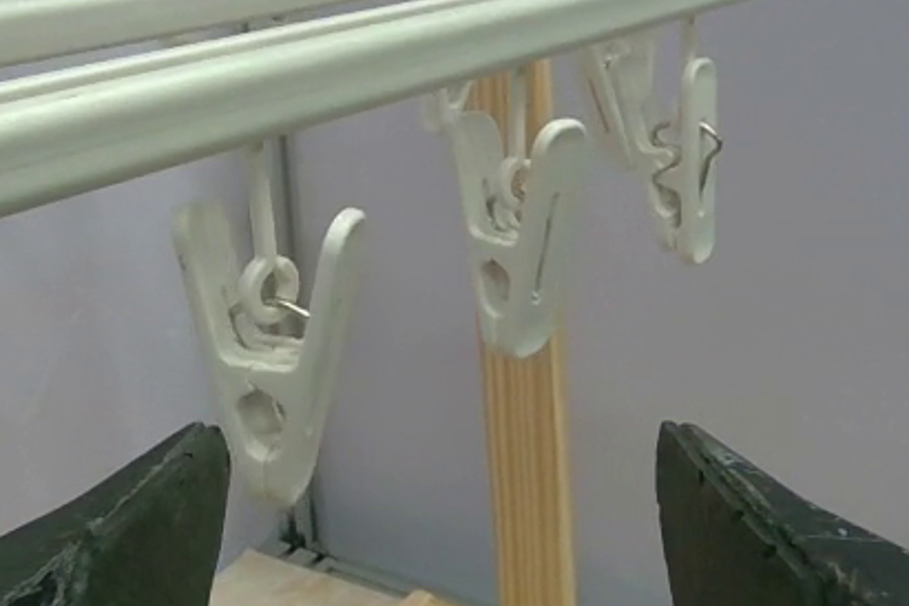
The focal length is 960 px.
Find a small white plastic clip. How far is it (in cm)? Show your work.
Location: (666, 149)
Edge pixels: (618, 162), (718, 134)
Apparent size = sqrt((718 - 618)^2 + (162 - 134)^2) = 104 px
Actual size: about 2.8 cm
Depth = focal length * actual size / apparent size = 960 * 2.8 / 104 = 25.8 cm
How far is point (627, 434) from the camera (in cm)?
69.8
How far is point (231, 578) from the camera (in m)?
0.786
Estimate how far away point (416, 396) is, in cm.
78.5
